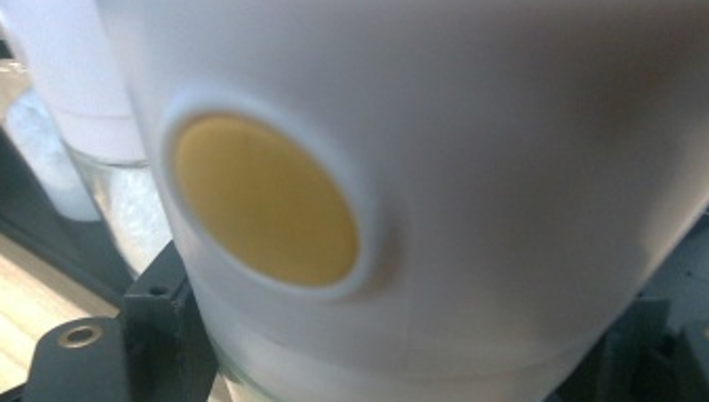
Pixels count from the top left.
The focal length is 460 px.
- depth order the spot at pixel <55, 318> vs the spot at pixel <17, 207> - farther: the spot at pixel <17, 207>
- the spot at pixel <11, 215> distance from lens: 22.2 cm
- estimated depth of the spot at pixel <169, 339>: 7.2 cm
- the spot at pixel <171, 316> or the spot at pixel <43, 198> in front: the spot at pixel <171, 316>
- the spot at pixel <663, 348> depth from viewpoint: 7.4 cm
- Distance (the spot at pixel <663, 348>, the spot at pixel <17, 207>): 27.1 cm
